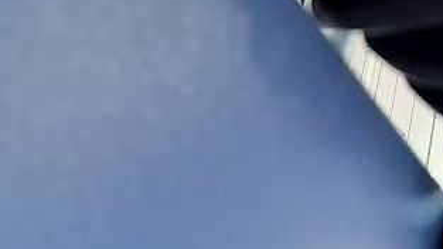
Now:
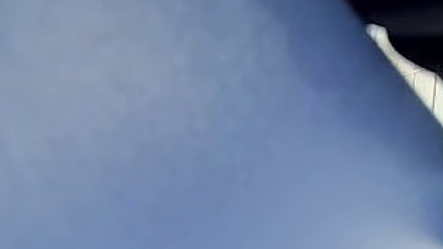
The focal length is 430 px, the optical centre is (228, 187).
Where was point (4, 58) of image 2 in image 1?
out of view
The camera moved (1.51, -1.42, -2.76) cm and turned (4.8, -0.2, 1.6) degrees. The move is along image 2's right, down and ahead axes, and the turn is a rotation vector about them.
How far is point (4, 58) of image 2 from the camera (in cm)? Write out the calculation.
Match in image 1: out of view, so can't triangulate
Estimated depth ≈ 4.4 cm
